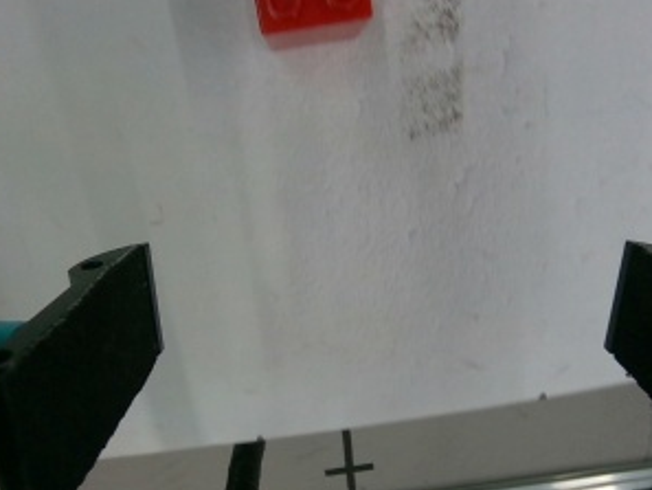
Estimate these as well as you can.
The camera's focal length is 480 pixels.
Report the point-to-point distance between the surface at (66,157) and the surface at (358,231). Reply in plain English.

Just about 0.112 m.

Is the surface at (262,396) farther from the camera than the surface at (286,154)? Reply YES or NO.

YES.

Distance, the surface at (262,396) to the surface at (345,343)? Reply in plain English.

That's roughly 0.043 m.

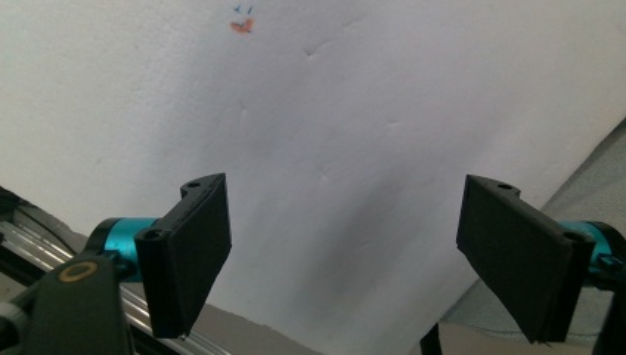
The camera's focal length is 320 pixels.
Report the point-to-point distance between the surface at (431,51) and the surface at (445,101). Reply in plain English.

Just about 0.020 m.

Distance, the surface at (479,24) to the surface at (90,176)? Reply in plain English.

That's roughly 0.181 m.

